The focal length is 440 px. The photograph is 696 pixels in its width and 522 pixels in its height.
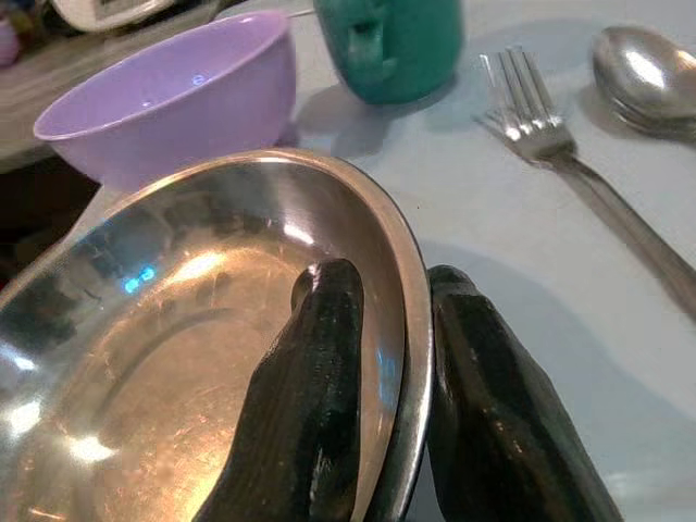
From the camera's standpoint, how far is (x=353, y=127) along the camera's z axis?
23.9 cm

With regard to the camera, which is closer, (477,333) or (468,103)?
(477,333)

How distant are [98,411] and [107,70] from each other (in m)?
0.206

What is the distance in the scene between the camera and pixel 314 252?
15.4cm

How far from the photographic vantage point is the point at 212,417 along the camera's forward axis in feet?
0.434

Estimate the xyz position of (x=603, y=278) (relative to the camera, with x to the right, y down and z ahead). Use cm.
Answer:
(7.4, 0.7, 12.9)

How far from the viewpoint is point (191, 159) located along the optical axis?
0.179 meters

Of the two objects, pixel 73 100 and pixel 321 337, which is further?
pixel 73 100

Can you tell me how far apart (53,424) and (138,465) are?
48 mm

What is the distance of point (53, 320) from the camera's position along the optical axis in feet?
0.557

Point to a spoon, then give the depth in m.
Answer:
[643, 77], 0.168 m

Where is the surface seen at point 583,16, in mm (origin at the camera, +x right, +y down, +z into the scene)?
(135, -138, 255)

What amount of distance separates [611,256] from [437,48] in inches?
4.89

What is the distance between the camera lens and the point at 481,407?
0.198 feet

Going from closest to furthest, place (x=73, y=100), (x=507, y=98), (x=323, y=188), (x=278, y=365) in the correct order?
1. (x=278, y=365)
2. (x=323, y=188)
3. (x=507, y=98)
4. (x=73, y=100)

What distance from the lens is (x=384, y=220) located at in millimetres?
102

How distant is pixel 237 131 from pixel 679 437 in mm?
173

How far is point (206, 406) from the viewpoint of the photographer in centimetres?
13.6

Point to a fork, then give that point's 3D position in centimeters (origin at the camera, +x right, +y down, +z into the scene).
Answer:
(566,147), at (8.2, -4.1, 16.7)
